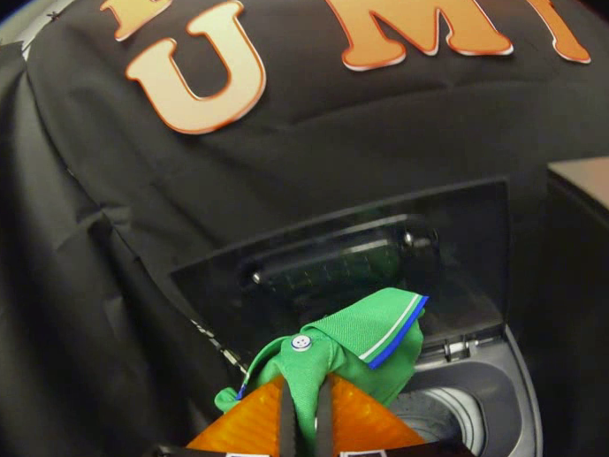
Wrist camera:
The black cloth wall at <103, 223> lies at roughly 56.5cm from the camera.
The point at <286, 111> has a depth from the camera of 47.9cm.
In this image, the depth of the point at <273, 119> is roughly 49.1cm.
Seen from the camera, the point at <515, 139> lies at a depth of 42.4cm.
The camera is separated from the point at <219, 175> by 56.8cm.
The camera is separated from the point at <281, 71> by 43.0cm.
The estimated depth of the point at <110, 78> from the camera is 43.4cm.
